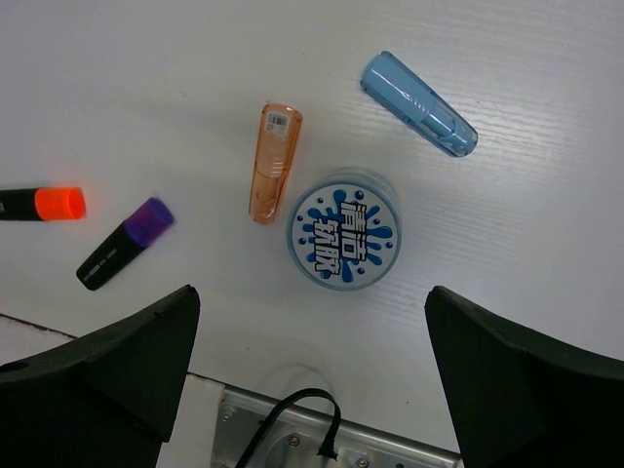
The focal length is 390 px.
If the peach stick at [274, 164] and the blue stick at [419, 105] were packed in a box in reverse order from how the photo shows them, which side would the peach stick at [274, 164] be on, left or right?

right

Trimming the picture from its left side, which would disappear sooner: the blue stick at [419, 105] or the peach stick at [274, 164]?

the peach stick

